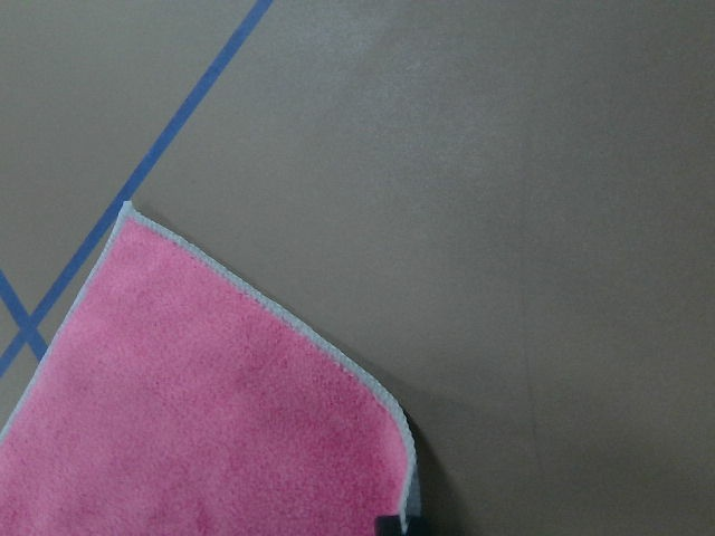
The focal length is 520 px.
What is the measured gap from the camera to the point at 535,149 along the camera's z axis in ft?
0.673

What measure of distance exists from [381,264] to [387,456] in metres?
0.078

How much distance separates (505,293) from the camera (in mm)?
199

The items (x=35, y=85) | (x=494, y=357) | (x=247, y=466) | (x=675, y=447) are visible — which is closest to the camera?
(x=675, y=447)

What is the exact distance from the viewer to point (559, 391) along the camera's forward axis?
18.4 cm

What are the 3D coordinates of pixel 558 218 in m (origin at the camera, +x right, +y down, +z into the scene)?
(0.076, -0.018, 0.196)

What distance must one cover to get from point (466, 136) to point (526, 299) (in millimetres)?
74

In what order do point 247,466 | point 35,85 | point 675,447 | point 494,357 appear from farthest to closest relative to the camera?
point 35,85, point 247,466, point 494,357, point 675,447

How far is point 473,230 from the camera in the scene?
209 mm

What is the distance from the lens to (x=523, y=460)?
184 millimetres

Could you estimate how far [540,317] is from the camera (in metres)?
0.192

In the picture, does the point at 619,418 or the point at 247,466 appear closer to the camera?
the point at 619,418

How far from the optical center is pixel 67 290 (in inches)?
11.72

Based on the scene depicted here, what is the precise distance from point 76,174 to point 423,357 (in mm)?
244

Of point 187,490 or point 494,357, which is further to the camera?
point 187,490

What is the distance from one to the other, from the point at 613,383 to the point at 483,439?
0.050 m

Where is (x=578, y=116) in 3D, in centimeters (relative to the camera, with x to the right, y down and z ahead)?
(8.6, -5.8, 20.1)

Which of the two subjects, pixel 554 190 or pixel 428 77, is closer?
pixel 554 190

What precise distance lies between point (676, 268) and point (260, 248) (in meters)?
0.172

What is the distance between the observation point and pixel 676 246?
0.586ft

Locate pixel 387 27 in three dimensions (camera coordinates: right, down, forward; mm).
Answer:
(14, -114, 245)

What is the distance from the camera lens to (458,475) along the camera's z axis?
0.192 meters

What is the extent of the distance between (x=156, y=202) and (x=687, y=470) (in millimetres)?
265
